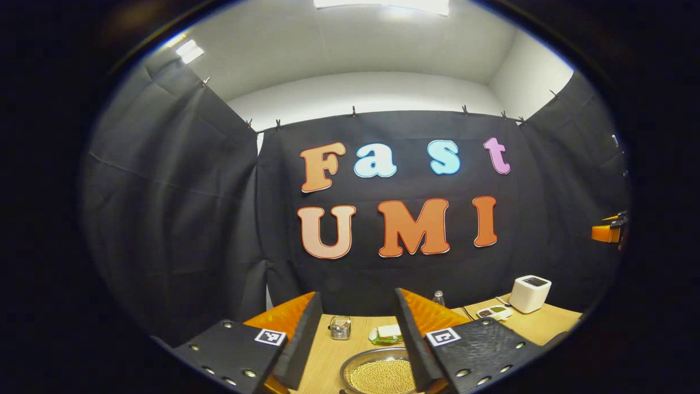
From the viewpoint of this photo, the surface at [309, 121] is 1161 millimeters away.
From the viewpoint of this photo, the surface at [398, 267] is 772 millimeters away.
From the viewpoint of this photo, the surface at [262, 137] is 1191 millimeters away.
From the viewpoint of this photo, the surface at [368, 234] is 835 millimeters away.
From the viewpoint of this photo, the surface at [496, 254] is 657 millimeters away.
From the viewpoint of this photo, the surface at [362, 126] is 1039 millimeters away.
